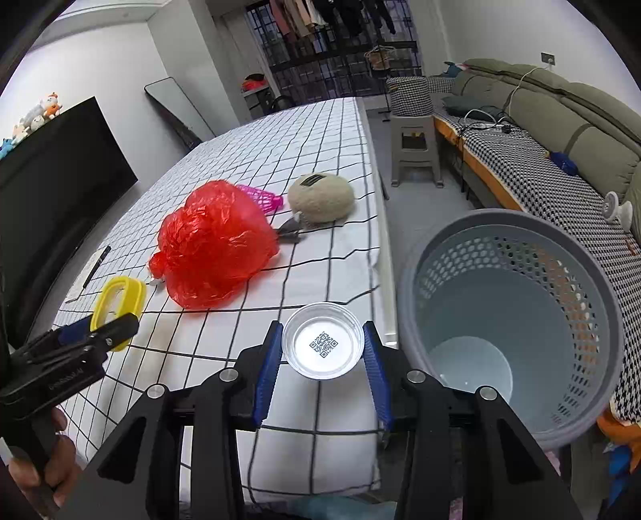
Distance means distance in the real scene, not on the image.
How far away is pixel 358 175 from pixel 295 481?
1.071ft

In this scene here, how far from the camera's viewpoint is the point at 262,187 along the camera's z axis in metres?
0.37

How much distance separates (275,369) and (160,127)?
97.29 inches

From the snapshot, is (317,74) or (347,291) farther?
(317,74)

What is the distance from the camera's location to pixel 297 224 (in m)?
0.24

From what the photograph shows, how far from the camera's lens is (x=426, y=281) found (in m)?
0.25

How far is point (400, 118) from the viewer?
4.085 feet

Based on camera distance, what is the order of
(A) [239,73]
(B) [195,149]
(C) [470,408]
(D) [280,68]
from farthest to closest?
(D) [280,68] → (A) [239,73] → (B) [195,149] → (C) [470,408]

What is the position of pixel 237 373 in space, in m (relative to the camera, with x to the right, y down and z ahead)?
(-0.029, 0.034, 0.077)

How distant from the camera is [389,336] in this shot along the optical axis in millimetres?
145

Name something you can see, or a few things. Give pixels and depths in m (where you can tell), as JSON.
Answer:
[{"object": "grey stool", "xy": [415, 148], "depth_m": 1.445}, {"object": "grey perforated basket", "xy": [517, 320], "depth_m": 0.287}, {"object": "small clear round cup", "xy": [323, 340]}, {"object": "crumpled red plastic bag", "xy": [216, 244], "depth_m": 0.190}, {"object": "green sofa", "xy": [561, 120]}, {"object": "beige round cushion", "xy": [323, 198], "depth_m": 0.229}]

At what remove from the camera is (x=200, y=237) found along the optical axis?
18.0 cm

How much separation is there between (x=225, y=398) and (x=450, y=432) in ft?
0.22

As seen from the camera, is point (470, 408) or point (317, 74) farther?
point (317, 74)

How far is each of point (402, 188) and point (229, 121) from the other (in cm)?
177.9

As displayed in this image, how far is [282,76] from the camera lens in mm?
2827

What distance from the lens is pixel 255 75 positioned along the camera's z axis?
2.51 meters

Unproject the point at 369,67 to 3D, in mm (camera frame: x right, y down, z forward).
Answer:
(659, -2821, 2452)
